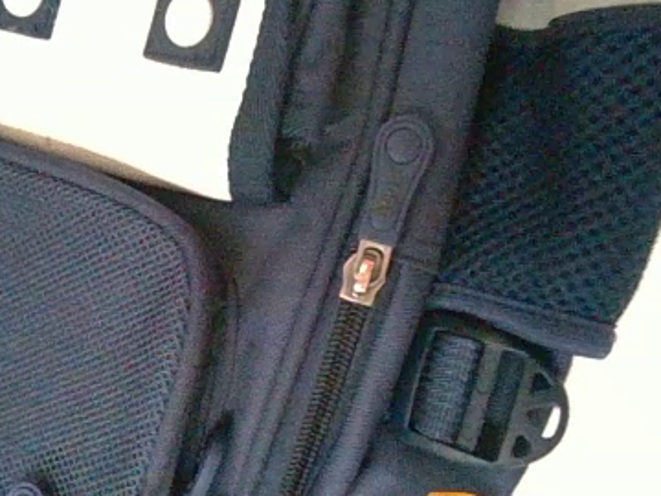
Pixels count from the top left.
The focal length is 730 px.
Q: Is the gap between the camera and point (338, 322) smaller than 9cm? Return a boolean.
A: false
Q: What's the camera depth reading for point (173, 50)? Use centimeters. Just the number.
A: 18.2
Q: how far away is point (173, 50) from point (494, 19)
Use centimeters. Just the number.
A: 7.7
Q: How far are point (76, 202) and point (586, 439) from each other? Use centimeters. Just the number.
A: 15.4
Q: Please give distance of point (338, 322) from point (509, 124). Use centimeters. Just the number.
A: 6.2
Q: From the viewpoint of this shot, is point (56, 408) under 10cm away? Return a boolean.
A: false
Q: Could you estimate how far point (586, 439) is from the camera? Use centimeters. Just the number.
A: 21.0
